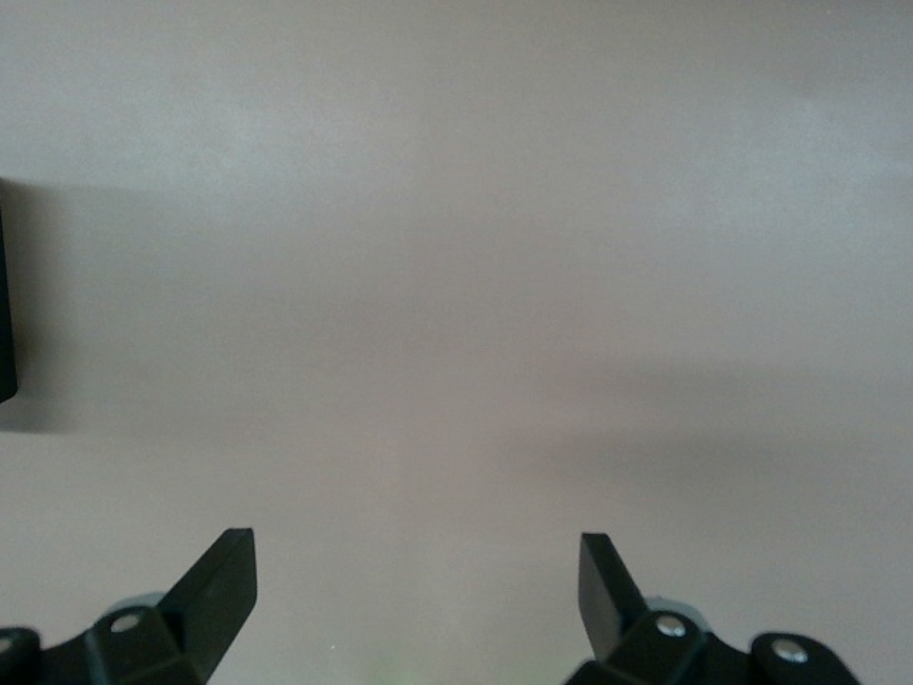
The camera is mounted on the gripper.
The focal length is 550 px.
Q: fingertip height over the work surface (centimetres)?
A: 39.9
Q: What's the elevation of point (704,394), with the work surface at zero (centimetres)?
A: 0.0
